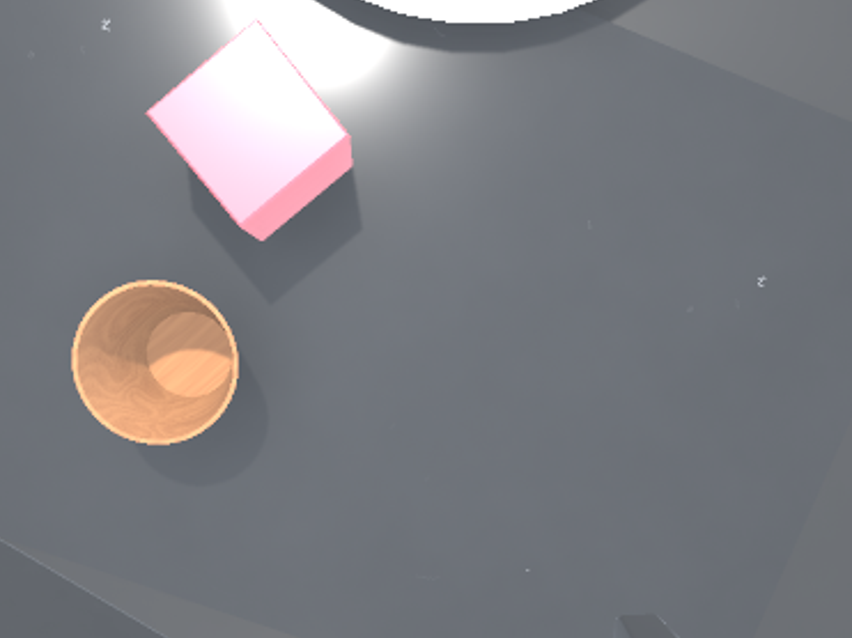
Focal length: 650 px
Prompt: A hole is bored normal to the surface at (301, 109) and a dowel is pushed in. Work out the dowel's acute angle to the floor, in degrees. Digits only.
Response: 90

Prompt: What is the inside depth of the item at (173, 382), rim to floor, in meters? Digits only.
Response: 0.050

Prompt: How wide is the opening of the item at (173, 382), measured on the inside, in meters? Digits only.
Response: 0.061

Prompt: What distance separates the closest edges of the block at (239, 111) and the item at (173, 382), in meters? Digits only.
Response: 0.030

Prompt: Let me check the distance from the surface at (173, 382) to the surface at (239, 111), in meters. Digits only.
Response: 0.127

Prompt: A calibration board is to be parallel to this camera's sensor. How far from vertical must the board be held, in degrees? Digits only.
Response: 85

